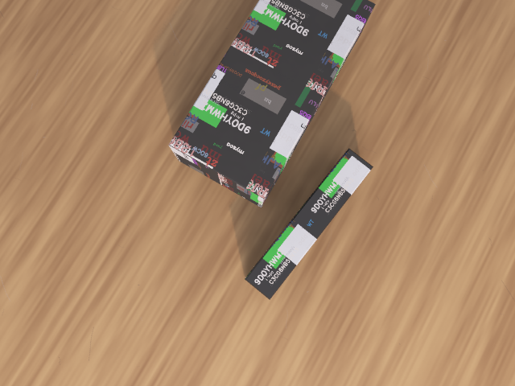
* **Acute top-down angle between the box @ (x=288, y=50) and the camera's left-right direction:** 60 degrees
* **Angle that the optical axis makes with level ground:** 81 degrees
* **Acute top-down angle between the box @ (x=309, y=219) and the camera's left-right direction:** 51 degrees
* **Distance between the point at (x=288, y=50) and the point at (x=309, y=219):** 114 mm
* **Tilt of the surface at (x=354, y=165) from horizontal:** 0 degrees
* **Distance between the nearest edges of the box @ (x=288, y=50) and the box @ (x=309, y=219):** 22 mm
